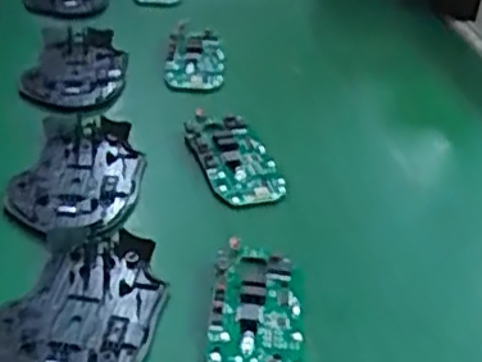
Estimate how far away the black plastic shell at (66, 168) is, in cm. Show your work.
Endpoints: (10, 180), (142, 179)
Real span ≈ 8.2 cm
Span in pixels = sqrt((142 - 10)^2 + (180 - 179)^2) = 132 px
Focal length ≈ 810 px
Depth = focal length * real span / span in pixels = 810 * 8.2 / 132 = 50.3 cm
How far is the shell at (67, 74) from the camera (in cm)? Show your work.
Endpoints: (20, 77), (126, 77)
Real span ≈ 7.9 cm
Span in pixels = 126 - 20 = 106 px
Depth = focal length * real span / span in pixels = 810 * 7.9 / 106 = 60.4 cm
